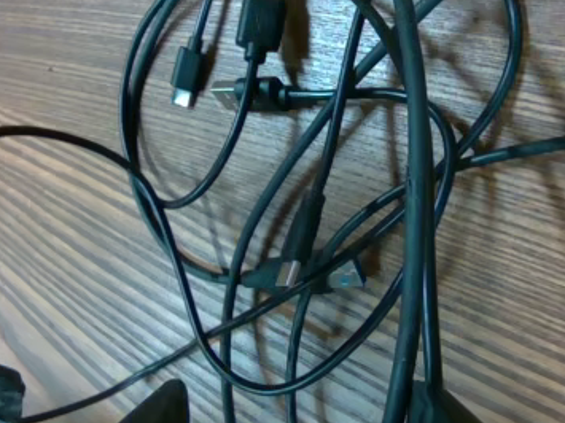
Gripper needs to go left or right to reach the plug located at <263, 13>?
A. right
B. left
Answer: B
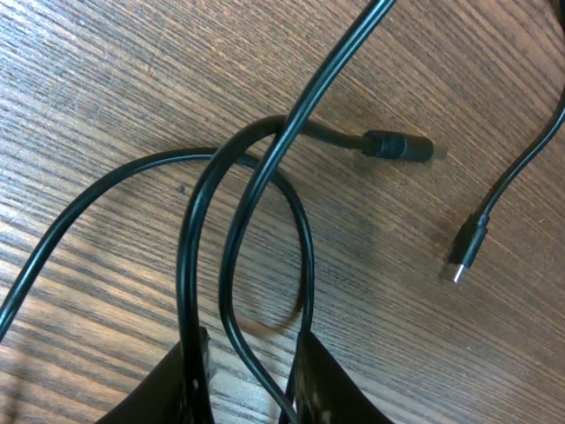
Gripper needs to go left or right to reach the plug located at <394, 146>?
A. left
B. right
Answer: B
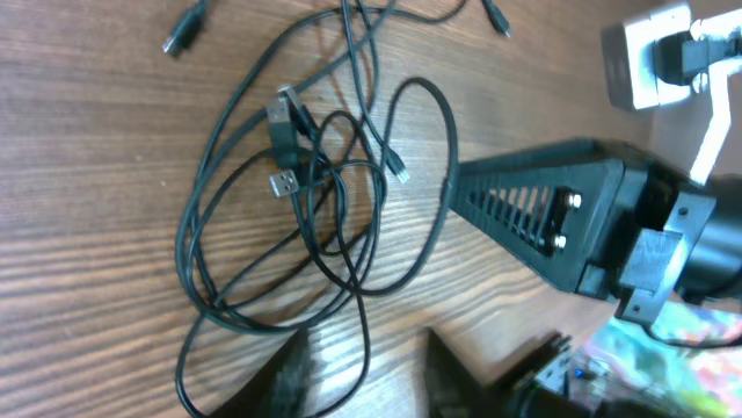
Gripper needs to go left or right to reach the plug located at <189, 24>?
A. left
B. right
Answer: A
